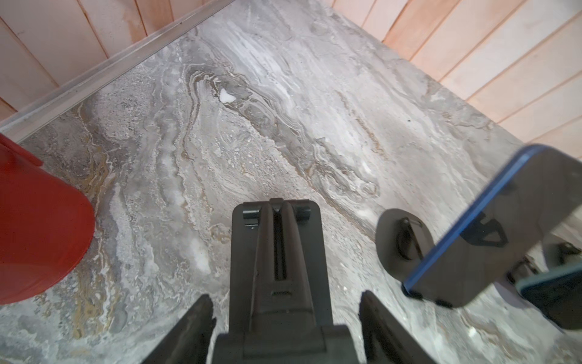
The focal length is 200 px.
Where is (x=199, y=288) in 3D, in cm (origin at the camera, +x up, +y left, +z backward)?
(-8.2, 7.4, -17.6)

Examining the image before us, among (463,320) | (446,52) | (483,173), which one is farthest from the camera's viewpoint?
(446,52)

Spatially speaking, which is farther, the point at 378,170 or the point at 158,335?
the point at 378,170

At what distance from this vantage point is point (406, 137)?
307 mm

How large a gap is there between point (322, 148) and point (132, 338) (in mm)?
247

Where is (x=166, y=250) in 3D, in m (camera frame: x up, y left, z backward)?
(-0.053, 0.105, -0.180)

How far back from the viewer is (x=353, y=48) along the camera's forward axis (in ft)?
1.161

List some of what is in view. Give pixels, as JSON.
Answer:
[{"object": "black folding stand", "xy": [277, 252]}]

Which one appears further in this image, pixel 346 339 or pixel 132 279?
pixel 132 279

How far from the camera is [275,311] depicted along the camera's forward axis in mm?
70

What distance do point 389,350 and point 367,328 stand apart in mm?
17

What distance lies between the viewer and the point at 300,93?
0.285 metres

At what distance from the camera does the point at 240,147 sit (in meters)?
0.232

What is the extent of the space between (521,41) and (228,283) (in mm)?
521

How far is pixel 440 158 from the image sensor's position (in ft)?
1.017

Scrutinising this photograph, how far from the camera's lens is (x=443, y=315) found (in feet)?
0.727

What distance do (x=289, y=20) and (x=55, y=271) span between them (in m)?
0.405

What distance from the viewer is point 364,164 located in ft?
0.879
